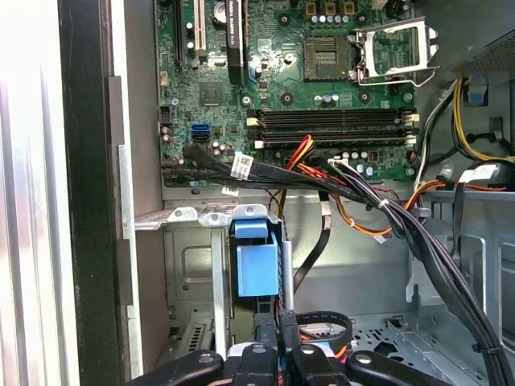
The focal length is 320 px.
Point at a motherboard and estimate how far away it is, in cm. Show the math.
Pixel: (258, 75)
Opposite edges: (159, 90), (413, 90)
Span in pixels = 413 - 159 = 254 px
Real span ≈ 24.3 cm
Distance from the camera = focal length · real span / span in pixels = 320 · 24.3 / 254 = 30.6 cm
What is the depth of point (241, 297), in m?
0.168
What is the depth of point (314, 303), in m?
0.329
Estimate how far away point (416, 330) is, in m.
0.313
